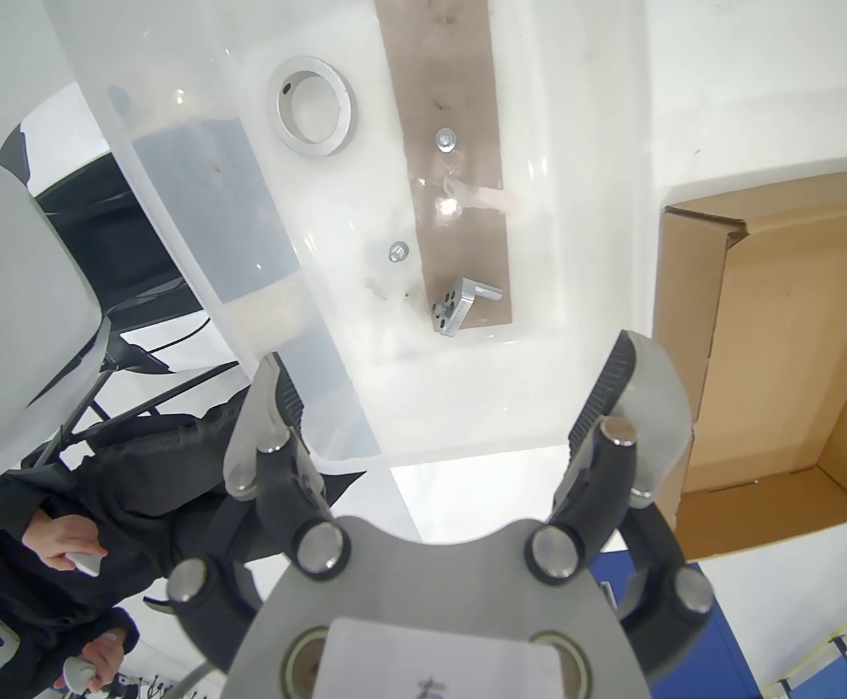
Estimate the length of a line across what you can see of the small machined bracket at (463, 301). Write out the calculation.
Actual size ≈ 4.7 cm
Edges: (435, 324), (485, 284)
Size in pixels = √((485 − 435)² + (324 − 284)²) = 64 px
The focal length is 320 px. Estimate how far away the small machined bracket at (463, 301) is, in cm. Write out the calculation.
Distance = focal length × actual size ÷ size in pixels = 320 × 4.7 ÷ 64 = 23.5 cm
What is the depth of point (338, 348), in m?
0.266
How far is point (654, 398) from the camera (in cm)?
8.6
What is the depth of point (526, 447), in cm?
32.1
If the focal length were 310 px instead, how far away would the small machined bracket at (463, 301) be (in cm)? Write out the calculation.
Distance = focal length × actual size ÷ size in pixels = 310 × 4.7 ÷ 64 = 22.8 cm
